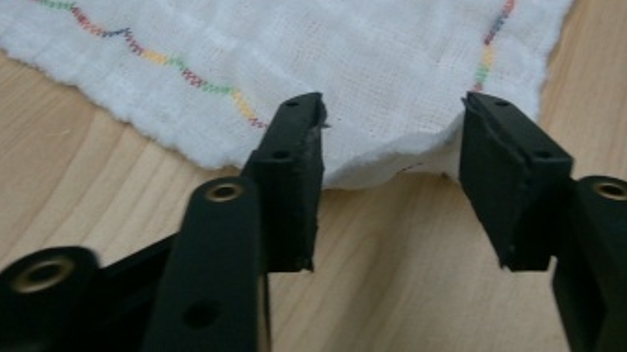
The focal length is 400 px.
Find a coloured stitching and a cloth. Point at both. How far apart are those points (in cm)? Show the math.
Coloured stitching: pixel (153, 56), depth ≈ 17.1 cm
Cloth: pixel (208, 15), depth ≈ 18.3 cm
Difference in the image plane ≈ 2.8 cm
Depth difference = 18.3 - 17.1 = 1.2 cm
Total distance = √(difference in the image plane² + depth difference²) = √(2.8² + 1.2²) = 3.0 cm
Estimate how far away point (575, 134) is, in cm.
16.2
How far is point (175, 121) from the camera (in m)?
0.16
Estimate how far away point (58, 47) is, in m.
0.17
